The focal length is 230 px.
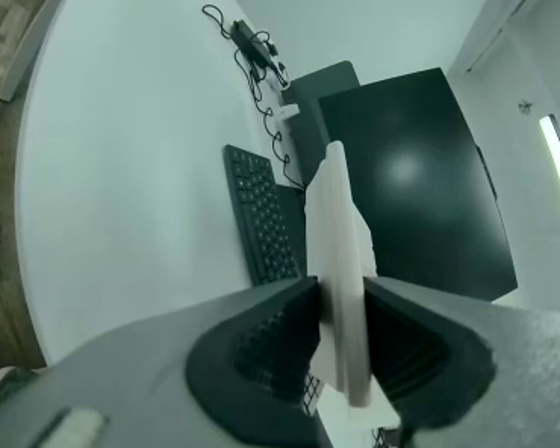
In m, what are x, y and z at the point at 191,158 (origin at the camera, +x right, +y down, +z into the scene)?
(-0.103, -0.071, 0.253)

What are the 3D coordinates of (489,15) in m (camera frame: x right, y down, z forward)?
(1.943, -1.884, 0.974)

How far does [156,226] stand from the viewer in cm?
19.9

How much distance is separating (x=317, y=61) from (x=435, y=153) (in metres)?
1.55

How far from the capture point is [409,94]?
14.44 inches

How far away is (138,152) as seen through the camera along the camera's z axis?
18.9 centimetres

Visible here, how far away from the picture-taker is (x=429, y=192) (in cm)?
37.3

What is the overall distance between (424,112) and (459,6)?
1.86m

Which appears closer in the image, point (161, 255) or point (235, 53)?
point (161, 255)

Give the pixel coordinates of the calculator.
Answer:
(336,227)

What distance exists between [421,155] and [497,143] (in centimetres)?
311.6

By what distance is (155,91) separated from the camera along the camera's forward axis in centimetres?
20.8

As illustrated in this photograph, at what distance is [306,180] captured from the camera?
1.958 ft

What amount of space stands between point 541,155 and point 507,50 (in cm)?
139.4

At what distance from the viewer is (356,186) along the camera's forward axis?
411 mm

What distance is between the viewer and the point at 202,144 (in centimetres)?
27.4

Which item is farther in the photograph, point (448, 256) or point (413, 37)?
point (413, 37)

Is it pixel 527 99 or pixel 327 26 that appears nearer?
pixel 327 26
